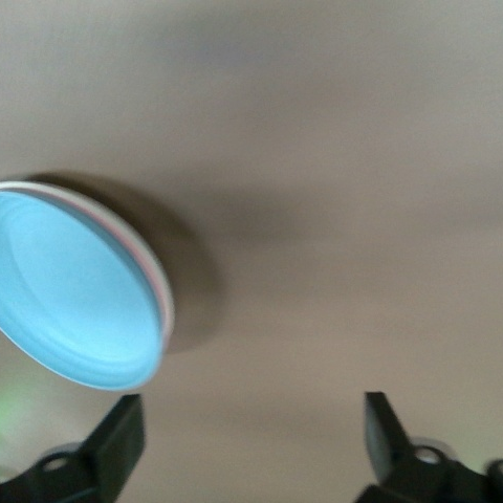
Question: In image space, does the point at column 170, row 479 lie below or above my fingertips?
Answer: below

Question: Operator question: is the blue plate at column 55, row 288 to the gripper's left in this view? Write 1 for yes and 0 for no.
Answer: 1

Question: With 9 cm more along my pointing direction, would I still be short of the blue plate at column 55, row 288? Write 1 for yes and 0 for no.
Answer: 1

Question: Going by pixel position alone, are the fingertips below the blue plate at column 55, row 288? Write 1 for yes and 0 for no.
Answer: 1

